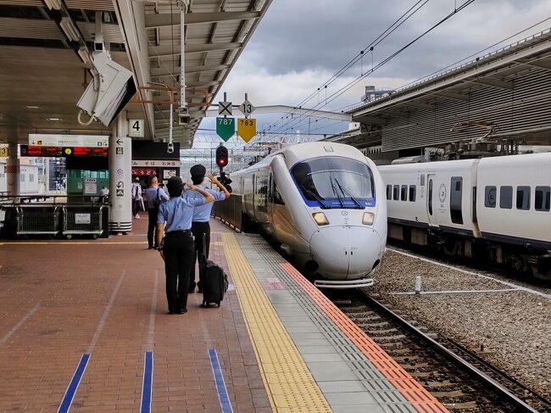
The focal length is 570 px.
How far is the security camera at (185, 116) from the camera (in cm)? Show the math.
Opposite edges: (184, 107), (184, 125)
True size ≈ 36.7 cm
Size in the image = 125 - 107 = 18 px
Depth = focal length × true size / size in the image = 570 × 36.7 / 18 = 1162.2 cm
